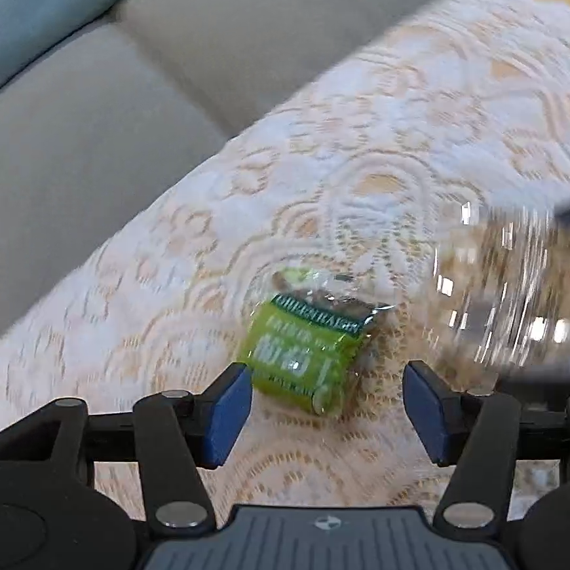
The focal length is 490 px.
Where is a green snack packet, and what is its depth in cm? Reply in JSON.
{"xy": [307, 353], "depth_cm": 22.0}
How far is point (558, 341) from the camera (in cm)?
17.8
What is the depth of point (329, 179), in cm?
31.1
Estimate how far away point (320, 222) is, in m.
0.295
